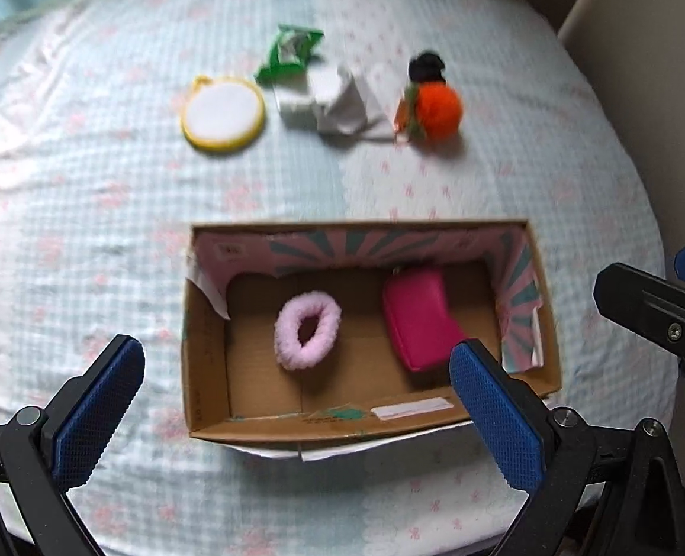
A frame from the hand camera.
depth margin the spot at [129, 58] over the box at pixel [203, 346]: 0.132 meters
the spot at [168, 358] depth (from camera): 0.338 meters
foreground pick, the spot at [326, 262] vs the spot at [360, 36]: The spot at [326, 262]
the spot at [453, 303] camera distance: 0.387 meters
true distance the box at pixel [203, 346] to the spot at [360, 36]: 0.490 meters
